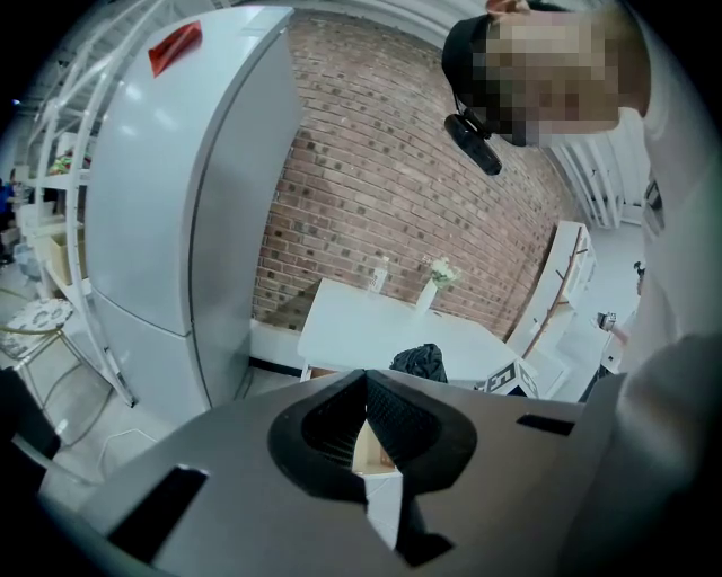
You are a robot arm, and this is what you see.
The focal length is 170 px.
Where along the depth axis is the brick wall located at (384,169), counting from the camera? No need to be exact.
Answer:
I'd say 76 centimetres.
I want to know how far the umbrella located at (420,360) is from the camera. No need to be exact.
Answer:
The depth is 24 centimetres.
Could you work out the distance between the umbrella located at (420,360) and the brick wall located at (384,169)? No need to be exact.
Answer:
88 centimetres
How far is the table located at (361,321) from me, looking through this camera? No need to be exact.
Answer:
I'd say 61 centimetres.
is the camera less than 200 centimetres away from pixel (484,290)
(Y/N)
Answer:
Y
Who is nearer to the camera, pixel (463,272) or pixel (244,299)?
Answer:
Pixel (244,299) is the nearer one.
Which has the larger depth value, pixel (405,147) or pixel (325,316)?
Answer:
It's pixel (405,147).
